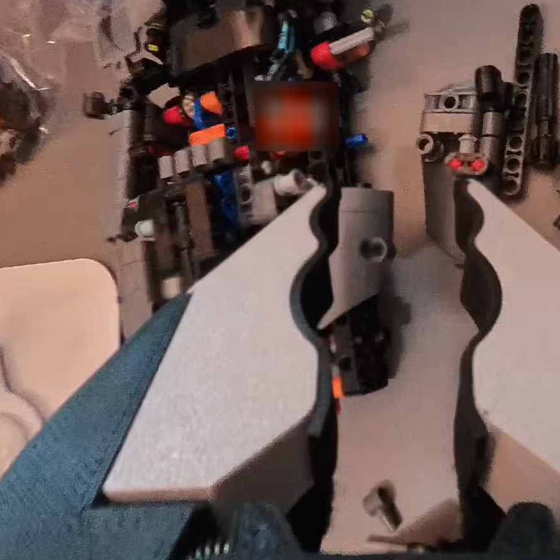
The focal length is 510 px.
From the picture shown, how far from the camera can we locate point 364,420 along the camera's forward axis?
0.687 ft

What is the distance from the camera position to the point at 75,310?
0.314 m

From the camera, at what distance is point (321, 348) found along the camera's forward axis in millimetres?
84

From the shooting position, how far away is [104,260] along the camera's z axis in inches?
12.07

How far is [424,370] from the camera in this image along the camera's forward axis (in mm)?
195

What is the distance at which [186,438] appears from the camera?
0.075 metres

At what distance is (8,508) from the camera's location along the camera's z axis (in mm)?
72

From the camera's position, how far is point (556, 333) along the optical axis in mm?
77
